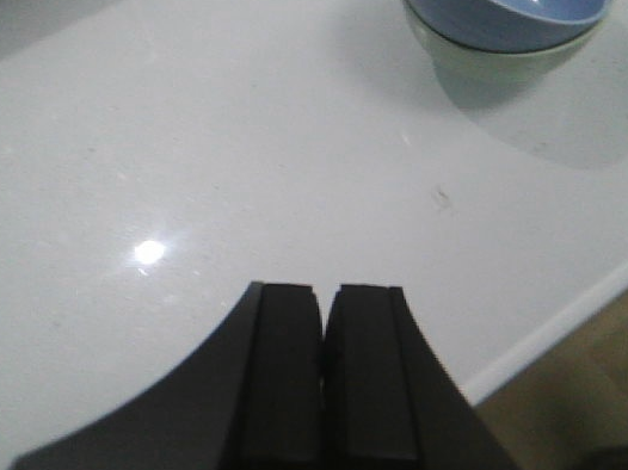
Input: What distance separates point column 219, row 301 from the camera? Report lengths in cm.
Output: It's 34.9 centimetres away.
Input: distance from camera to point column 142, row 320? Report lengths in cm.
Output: Estimated at 34.9 centimetres.
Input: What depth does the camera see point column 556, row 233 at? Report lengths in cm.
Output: Close to 34.4 centimetres.
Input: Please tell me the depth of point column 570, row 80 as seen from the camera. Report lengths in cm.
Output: About 38.8 centimetres.
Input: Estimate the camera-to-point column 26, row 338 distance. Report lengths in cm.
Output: I'd say 35.2 centimetres.
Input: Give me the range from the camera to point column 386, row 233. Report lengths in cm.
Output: The depth is 35.6 centimetres.
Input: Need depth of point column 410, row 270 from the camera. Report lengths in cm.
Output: Roughly 34.4 centimetres from the viewpoint.
